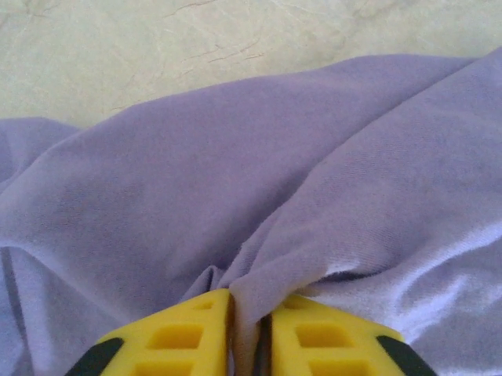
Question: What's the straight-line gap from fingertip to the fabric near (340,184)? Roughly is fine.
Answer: 2 inches.

